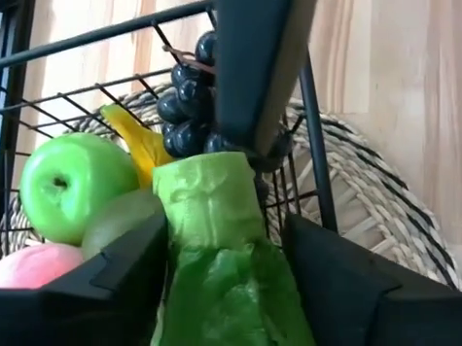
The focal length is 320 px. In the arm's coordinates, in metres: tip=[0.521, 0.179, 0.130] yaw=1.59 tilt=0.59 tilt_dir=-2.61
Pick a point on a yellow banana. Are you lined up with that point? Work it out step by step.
Yellow banana: at (133, 137)
Spot straight below the gripper: (232, 228)
Error right in the image ~ -0.076 m
Error up in the image ~ 0.055 m
Image right, in the arm's axes = (cos(yaw), sin(yaw)) = (cos(1.59), sin(1.59)) = (-0.019, 1.000)
Image up, in the arm's axes = (-sin(yaw), cos(yaw)) = (-1.000, -0.019)
Move = error right * image right + error up * image up = -0.076 * (-0.019, 1.000) + 0.055 * (-1.000, -0.019) = (-0.054, -0.077) m
New position = tip + move = (0.521, 0.179) + (-0.054, -0.077) = (0.467, 0.102) m
Length of the move = sqrt((-0.054)**2 + (-0.077)**2) = 0.094 m
Lined up (within 0.02 m)? 0.094 >= 0.02, so no
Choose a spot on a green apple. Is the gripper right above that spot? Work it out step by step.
Green apple: at (75, 186)
Spot straight below the gripper: (232, 228)
Error right in the image ~ -0.112 m
Error up in the image ~ 0.025 m
Image right, in the arm's axes = (cos(yaw), sin(yaw)) = (cos(1.59), sin(1.59)) = (-0.019, 1.000)
Image up, in the arm's axes = (-sin(yaw), cos(yaw)) = (-1.000, -0.019)
Move = error right * image right + error up * image up = -0.112 * (-0.019, 1.000) + 0.025 * (-1.000, -0.019) = (-0.023, -0.112) m
New position = tip + move = (0.521, 0.179) + (-0.023, -0.112) = (0.498, 0.067) m
Length of the move = sqrt((-0.023)**2 + (-0.112)**2) = 0.114 m
Lined up (within 0.02 m)? 0.114 >= 0.02, so no
